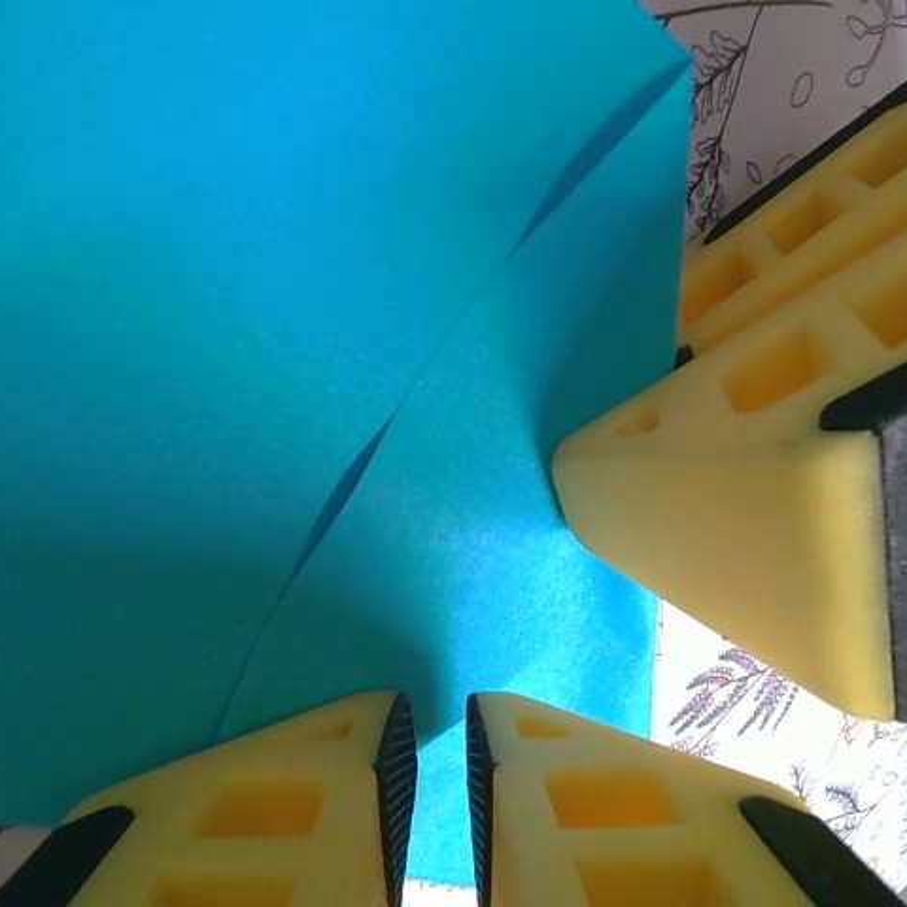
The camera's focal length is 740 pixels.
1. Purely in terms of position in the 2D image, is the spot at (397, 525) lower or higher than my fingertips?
higher
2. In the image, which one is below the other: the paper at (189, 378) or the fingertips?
the fingertips
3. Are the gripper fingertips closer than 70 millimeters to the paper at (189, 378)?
yes
